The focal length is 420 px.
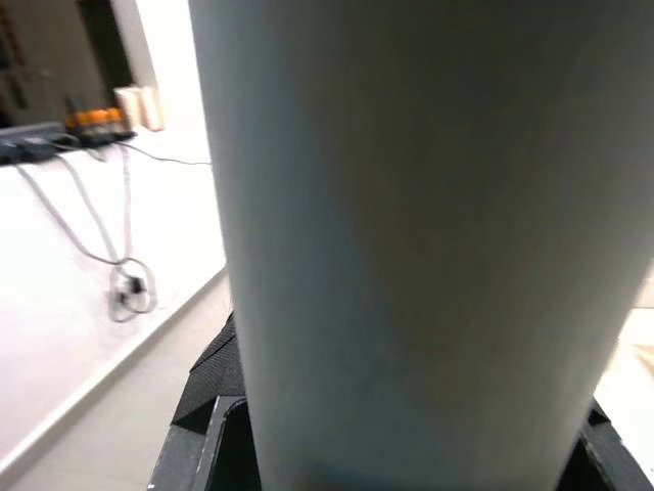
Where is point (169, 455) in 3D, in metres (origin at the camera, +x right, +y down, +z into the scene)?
(-0.023, 0.031, 0.060)

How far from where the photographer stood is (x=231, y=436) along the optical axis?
6.4 centimetres

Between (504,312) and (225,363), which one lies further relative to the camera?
(225,363)

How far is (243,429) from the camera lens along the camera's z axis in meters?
0.067

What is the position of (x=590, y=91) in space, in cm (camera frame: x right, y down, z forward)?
(2.5, -1.4, 3.9)

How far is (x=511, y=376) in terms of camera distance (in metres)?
0.051

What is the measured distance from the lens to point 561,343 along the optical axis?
0.165ft

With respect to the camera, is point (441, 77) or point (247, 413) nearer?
point (441, 77)

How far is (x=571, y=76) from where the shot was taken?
3.9cm

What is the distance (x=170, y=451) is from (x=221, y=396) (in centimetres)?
1.0

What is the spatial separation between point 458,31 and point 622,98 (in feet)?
0.058

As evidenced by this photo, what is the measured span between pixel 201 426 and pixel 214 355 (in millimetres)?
15

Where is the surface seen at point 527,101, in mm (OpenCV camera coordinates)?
(19, -13, 39)

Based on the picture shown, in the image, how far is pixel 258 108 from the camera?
0.147 feet

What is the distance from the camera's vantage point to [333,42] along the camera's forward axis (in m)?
0.040

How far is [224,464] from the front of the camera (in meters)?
0.061

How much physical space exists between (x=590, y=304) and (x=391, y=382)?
0.025 meters

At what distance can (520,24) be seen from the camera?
0.120 ft

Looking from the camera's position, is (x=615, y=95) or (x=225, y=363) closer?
(x=615, y=95)

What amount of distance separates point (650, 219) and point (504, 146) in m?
0.022
